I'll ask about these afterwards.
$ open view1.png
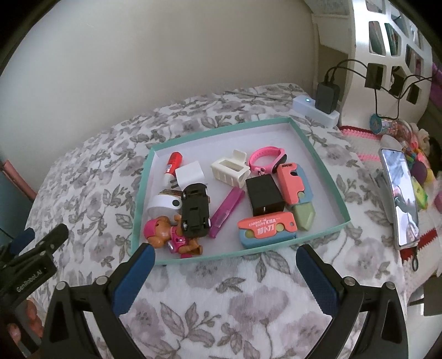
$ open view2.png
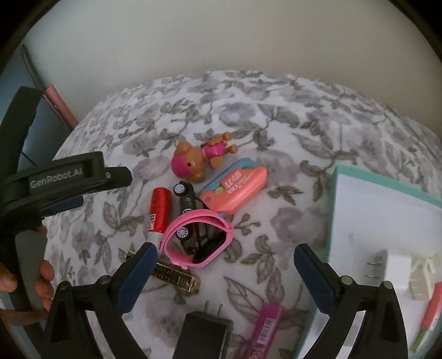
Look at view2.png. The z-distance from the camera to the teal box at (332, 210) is 12.9 centimeters.
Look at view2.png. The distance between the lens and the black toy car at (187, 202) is 15.5 centimeters.
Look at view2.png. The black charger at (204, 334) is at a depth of 9.9 centimeters.
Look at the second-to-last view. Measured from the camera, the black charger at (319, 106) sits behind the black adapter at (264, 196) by 8.5 centimeters.
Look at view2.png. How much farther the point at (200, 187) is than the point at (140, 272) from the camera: 11.6 centimeters.
